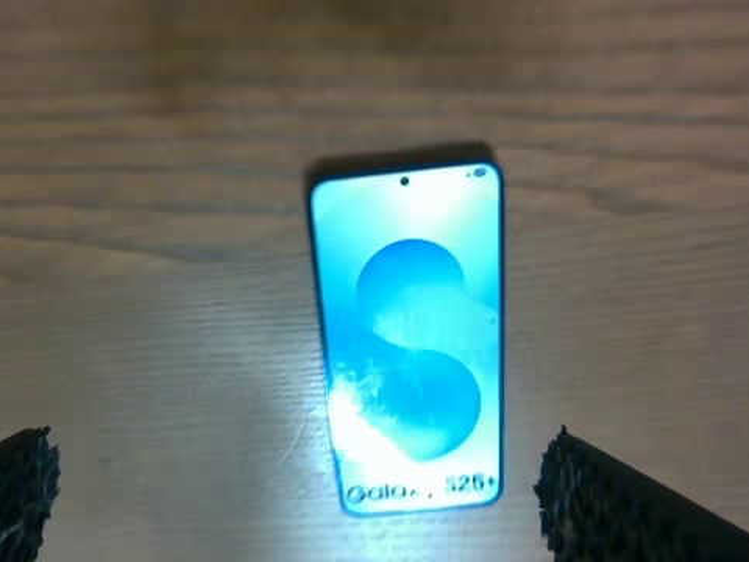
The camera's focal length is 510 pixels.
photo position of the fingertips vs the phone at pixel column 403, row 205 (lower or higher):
lower
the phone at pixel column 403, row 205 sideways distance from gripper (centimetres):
right 4.0
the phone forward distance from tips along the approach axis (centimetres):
11.8
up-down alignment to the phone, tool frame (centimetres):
up 1.3
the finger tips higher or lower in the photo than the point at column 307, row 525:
higher
